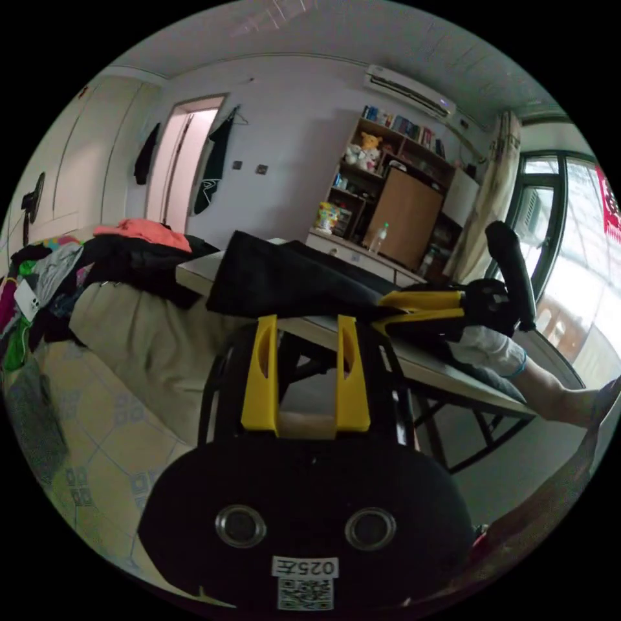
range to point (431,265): 1.51 meters
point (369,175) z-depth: 1.38 meters
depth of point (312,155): 1.47 meters
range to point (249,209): 1.79 meters
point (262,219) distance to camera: 1.84 meters
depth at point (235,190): 1.68 meters
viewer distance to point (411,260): 1.56 meters
